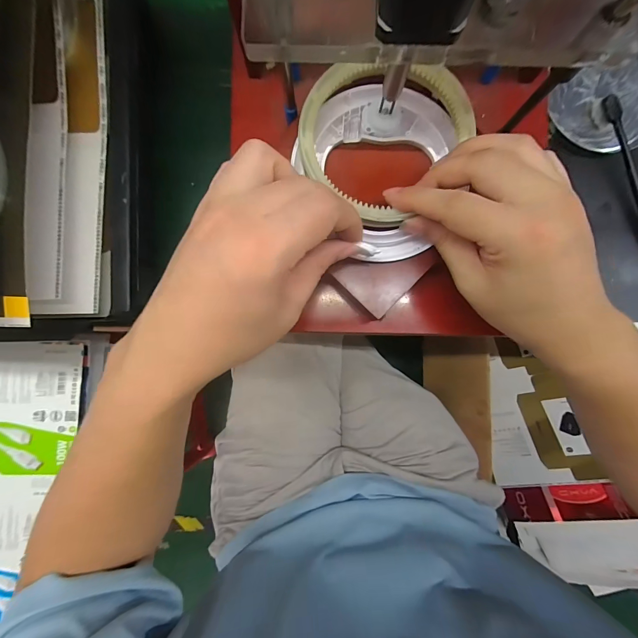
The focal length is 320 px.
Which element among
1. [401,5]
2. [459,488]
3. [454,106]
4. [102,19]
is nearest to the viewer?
[401,5]

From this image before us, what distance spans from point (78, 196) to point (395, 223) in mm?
242

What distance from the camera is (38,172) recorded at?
226mm

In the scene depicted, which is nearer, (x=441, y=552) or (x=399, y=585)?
(x=399, y=585)

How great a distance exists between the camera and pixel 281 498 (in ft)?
1.40

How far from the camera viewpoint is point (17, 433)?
1.322 ft

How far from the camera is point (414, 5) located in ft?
0.46

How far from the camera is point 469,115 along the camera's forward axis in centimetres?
22.4

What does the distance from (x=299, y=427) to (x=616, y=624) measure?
0.32m

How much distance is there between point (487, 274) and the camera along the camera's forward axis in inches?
7.69

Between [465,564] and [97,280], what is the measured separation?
0.43 m

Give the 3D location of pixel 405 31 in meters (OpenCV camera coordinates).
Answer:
(0.040, -0.134, 0.148)

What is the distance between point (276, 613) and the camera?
27.0 cm

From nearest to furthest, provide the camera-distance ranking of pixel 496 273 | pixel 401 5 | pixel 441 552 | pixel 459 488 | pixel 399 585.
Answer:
pixel 401 5 < pixel 496 273 < pixel 399 585 < pixel 441 552 < pixel 459 488

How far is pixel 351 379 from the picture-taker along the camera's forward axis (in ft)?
1.61

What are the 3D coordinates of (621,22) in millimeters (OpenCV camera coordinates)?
(150, -147, 157)

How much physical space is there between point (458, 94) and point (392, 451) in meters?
0.41

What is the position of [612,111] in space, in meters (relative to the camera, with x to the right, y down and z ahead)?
(0.279, -0.197, 0.302)

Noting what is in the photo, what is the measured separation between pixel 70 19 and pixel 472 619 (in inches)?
22.71

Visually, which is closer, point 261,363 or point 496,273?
point 496,273

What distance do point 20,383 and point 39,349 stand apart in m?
0.05

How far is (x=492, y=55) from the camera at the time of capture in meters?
0.17
